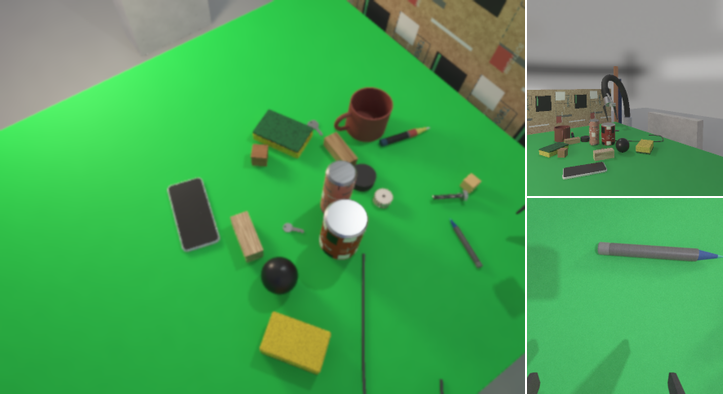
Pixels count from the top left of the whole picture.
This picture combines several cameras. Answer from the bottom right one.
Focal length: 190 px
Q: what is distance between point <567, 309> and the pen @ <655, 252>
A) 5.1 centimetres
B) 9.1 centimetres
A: B
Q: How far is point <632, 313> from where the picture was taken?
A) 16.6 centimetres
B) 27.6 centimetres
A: A
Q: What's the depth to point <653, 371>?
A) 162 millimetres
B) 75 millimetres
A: A
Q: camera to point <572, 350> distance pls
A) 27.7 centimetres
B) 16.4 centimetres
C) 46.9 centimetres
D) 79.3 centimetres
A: B
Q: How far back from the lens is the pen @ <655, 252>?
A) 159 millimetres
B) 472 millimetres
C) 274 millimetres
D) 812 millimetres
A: A
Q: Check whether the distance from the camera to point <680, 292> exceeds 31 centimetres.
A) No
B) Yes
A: A
